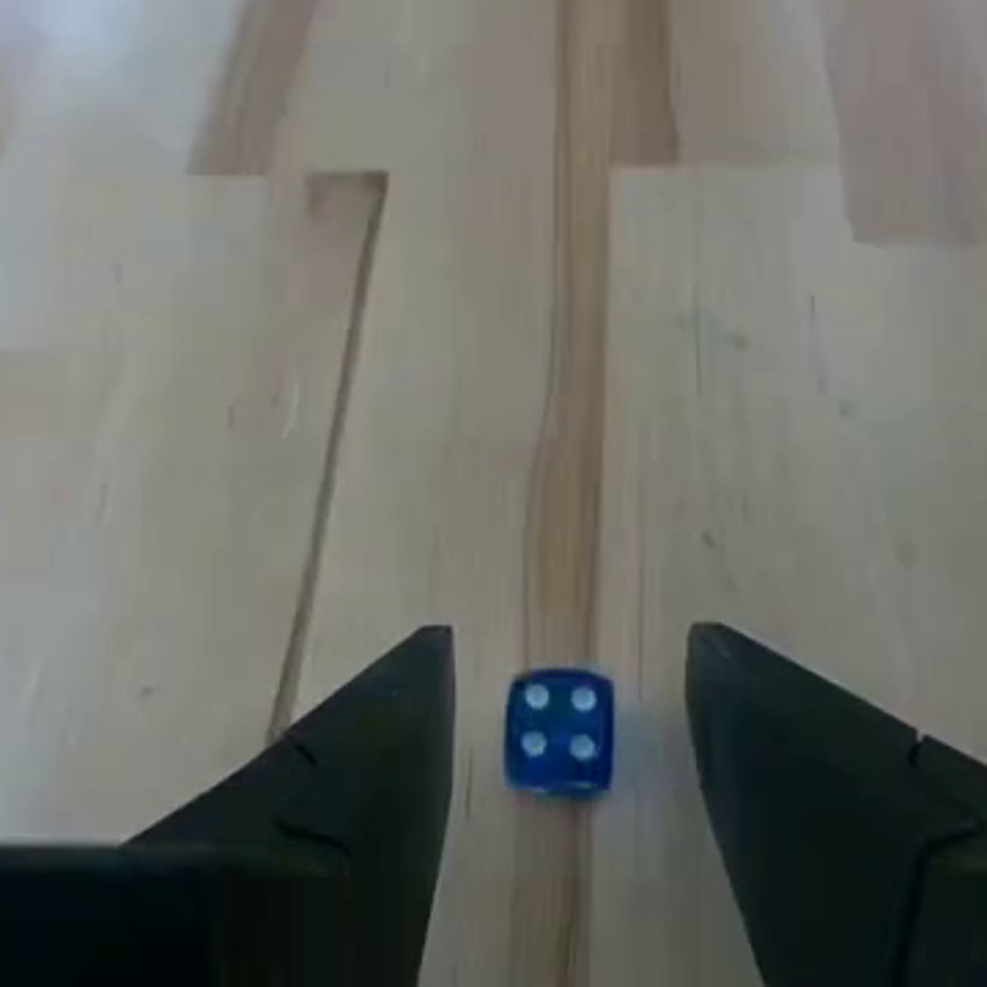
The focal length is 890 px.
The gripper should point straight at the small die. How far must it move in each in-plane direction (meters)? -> 0.001 metres to the left and 0.013 metres down
